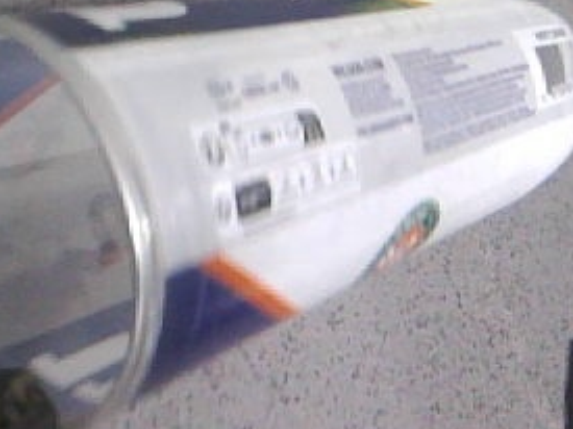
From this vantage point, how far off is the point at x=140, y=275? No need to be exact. Approx. 0.16 m
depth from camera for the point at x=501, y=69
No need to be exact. Approx. 0.26 m
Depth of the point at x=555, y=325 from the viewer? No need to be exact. Approx. 0.42 m
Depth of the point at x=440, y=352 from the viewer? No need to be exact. Approx. 0.35 m
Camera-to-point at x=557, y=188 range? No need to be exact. Approx. 0.45 m
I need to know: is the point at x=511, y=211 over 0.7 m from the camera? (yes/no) No
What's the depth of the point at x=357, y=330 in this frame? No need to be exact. Approx. 0.32 m
